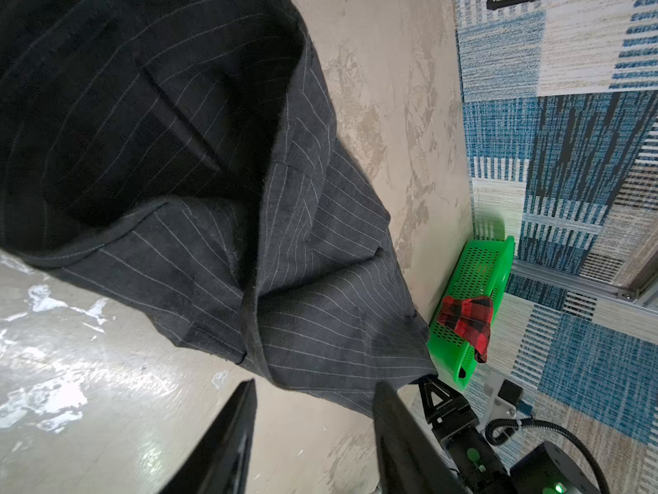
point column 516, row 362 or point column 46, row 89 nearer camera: point column 46, row 89
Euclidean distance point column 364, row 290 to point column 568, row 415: 0.752 meters
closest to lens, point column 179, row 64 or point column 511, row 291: point column 179, row 64
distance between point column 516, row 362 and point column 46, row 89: 1.006 meters
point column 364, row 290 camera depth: 0.309 meters
